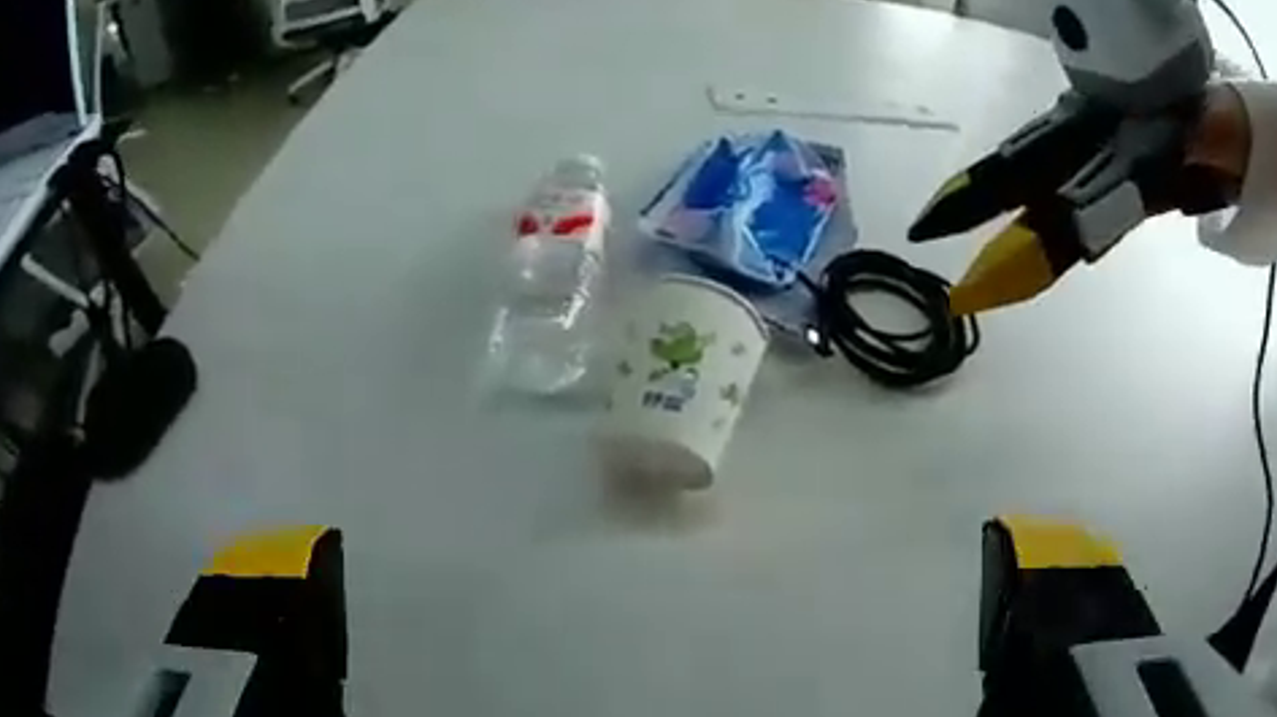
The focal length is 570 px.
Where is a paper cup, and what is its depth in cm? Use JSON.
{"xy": [688, 377], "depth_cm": 23.3}
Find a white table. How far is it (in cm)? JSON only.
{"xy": [593, 666], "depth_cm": 18.8}
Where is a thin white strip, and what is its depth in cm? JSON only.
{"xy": [831, 109], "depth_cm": 57.9}
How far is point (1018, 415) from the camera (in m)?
0.289
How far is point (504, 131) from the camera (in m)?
0.498
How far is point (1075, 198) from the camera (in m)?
0.190
